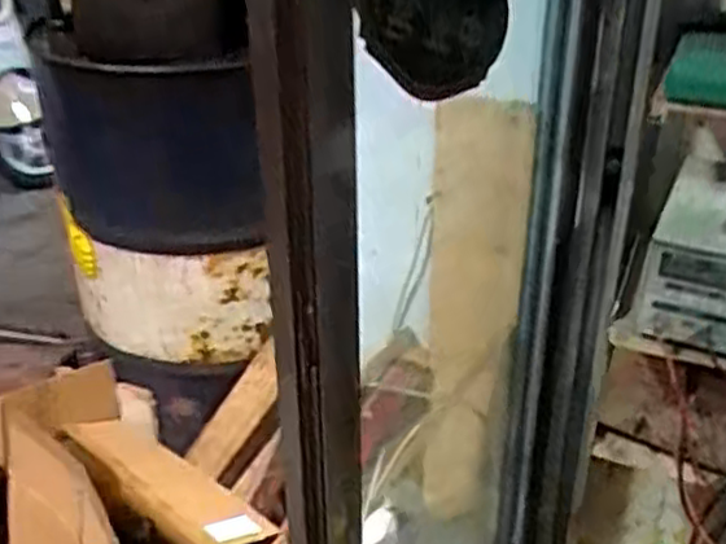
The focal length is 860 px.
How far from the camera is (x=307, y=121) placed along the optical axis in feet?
2.286

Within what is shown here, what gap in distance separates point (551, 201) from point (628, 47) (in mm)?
252

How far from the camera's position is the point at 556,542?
1667mm

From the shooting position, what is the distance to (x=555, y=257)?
139.2 centimetres

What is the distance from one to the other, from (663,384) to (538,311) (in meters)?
0.260

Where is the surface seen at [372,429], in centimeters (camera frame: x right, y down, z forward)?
(1.7, 27.2, 149.0)

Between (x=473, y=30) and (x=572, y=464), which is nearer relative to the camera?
(x=473, y=30)

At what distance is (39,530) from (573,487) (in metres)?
0.939

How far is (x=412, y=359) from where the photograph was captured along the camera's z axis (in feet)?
4.952

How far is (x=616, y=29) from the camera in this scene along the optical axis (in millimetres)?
1237

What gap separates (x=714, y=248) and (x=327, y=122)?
57.1cm

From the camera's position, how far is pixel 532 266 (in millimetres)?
1412

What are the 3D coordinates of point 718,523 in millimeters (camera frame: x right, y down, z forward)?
(522, 370, 1253)

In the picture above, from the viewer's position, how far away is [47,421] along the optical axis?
1.634m

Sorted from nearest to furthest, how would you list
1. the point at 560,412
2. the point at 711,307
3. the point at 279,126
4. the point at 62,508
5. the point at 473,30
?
the point at 279,126
the point at 473,30
the point at 711,307
the point at 62,508
the point at 560,412

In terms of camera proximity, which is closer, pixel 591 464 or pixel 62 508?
pixel 62 508

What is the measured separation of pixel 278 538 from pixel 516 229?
0.712 m

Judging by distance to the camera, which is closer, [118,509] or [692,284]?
[692,284]

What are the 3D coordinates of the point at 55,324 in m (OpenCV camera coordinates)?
(-0.880, 0.150, 2.493)

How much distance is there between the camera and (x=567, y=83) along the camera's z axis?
1.273 metres

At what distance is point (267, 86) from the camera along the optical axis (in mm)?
672

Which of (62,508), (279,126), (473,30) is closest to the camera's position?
(279,126)

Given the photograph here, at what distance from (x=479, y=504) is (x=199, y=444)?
54.8 cm
